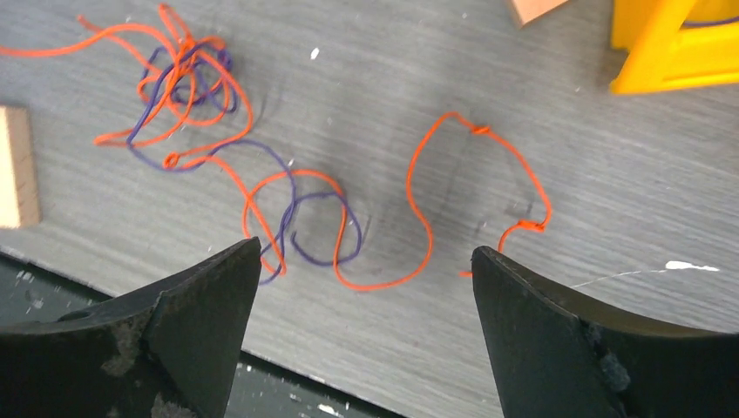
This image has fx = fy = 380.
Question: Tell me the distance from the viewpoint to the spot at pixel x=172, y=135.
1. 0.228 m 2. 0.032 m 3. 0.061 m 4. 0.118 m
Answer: 1

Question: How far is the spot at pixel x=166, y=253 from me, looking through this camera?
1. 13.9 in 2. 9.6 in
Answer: 2

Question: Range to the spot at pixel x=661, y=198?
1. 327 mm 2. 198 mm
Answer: 2

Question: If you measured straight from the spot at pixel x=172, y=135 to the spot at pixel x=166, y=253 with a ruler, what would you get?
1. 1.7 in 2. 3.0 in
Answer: 2

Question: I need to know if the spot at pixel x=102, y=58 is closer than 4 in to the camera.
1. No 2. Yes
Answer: 1

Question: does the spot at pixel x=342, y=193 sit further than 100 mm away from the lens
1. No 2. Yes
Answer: 2

